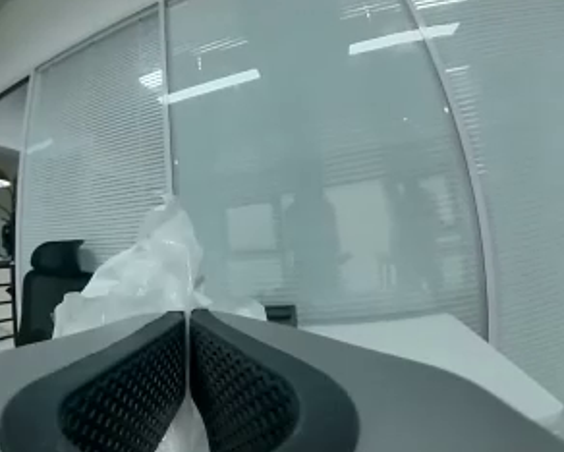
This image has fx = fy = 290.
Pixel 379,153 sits 38.9 in from the camera.
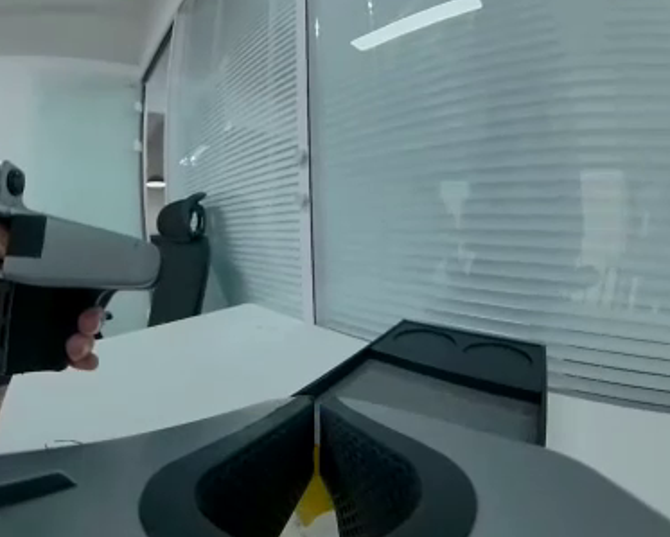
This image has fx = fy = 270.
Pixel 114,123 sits 61.6 in from the camera.
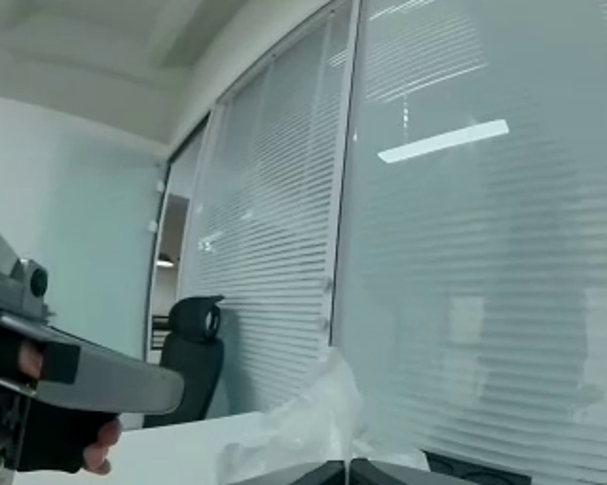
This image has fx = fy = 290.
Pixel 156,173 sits 91.2 in from the camera.
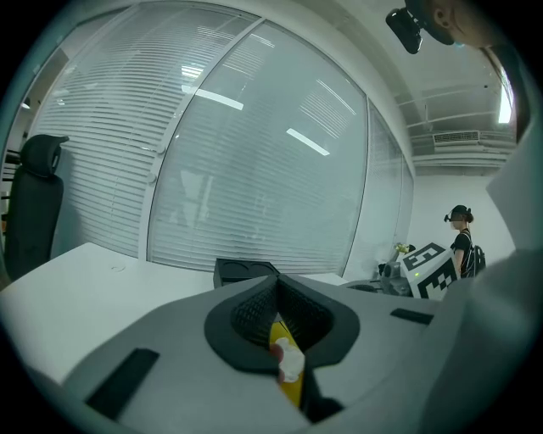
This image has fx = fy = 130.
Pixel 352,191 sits 28.5 in from the camera.
